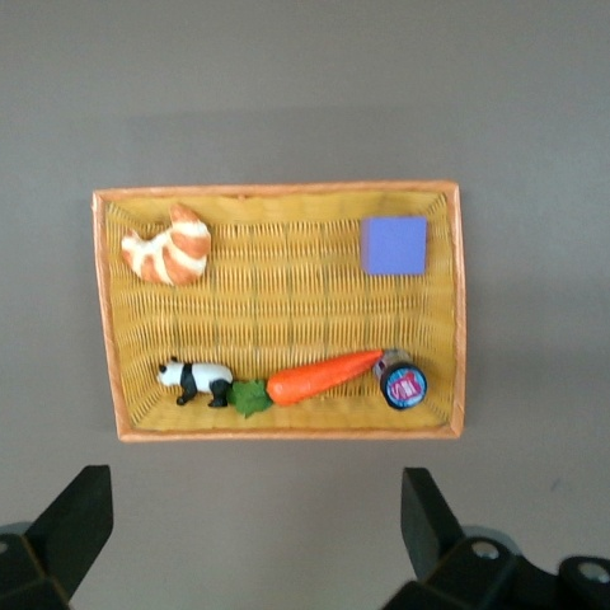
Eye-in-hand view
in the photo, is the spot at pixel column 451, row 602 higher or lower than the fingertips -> Lower
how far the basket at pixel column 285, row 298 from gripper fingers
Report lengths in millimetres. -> 441 mm
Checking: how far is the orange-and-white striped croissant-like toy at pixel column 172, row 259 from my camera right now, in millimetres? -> 546 mm
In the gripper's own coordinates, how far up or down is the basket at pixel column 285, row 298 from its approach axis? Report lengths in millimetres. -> Up by 39 mm
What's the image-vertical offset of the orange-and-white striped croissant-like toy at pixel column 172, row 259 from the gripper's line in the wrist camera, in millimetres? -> Up by 84 mm
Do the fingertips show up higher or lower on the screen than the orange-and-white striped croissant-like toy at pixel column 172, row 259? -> Lower
